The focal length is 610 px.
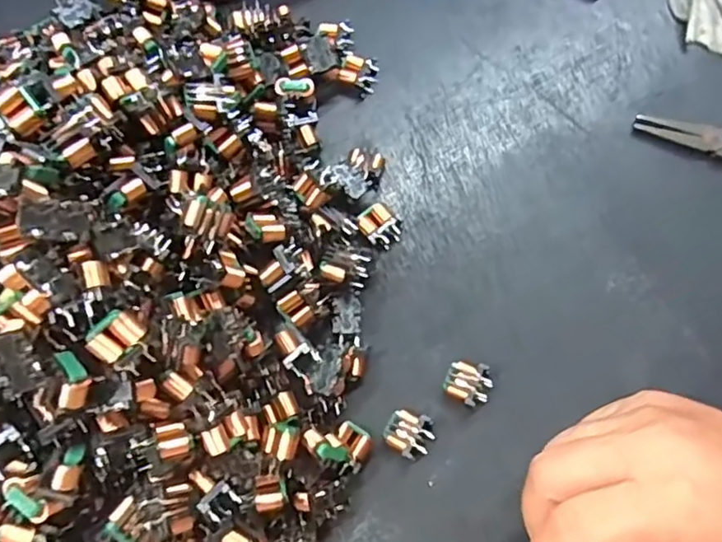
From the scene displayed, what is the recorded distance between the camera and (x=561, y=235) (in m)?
0.337

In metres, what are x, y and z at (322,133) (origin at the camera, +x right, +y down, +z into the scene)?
(-0.022, -0.080, 0.362)

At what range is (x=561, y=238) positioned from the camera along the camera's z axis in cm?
33.6

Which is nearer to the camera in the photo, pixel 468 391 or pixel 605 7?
pixel 468 391

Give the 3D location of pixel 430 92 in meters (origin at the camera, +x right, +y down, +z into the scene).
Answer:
(0.042, -0.108, 0.369)

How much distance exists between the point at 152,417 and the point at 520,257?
7.95 inches

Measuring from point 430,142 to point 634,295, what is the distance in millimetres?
143

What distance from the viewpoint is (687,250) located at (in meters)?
0.334

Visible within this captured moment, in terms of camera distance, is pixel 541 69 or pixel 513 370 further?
pixel 541 69

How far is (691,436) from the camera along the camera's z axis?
220 millimetres

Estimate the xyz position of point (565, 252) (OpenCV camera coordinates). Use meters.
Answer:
(0.113, -0.010, 0.334)

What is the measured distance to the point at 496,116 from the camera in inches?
14.25

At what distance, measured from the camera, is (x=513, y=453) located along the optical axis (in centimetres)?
30.6

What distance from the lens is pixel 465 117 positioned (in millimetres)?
363

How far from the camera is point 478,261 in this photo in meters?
0.337

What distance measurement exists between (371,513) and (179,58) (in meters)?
0.239

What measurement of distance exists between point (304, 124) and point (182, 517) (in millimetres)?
206

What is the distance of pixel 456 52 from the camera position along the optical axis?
14.80 inches

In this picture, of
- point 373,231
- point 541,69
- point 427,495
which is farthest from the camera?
point 541,69

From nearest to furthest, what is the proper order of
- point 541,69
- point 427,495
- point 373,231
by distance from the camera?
point 427,495 < point 373,231 < point 541,69

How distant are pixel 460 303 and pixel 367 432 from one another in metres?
0.084

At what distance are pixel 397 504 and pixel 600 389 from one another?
12.0cm

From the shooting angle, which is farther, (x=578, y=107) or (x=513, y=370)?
(x=578, y=107)
